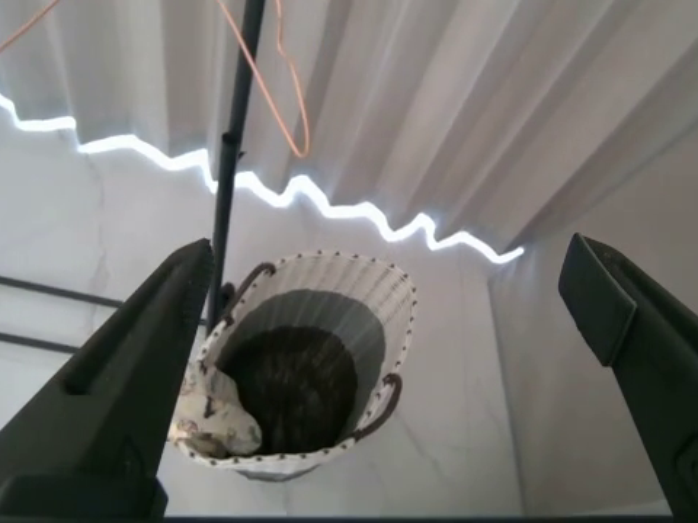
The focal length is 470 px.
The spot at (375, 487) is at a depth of 4.0 feet.
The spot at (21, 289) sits 3.9 feet from the camera.
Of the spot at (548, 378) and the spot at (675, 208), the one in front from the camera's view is the spot at (675, 208).
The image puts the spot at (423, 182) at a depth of 4.9 feet.
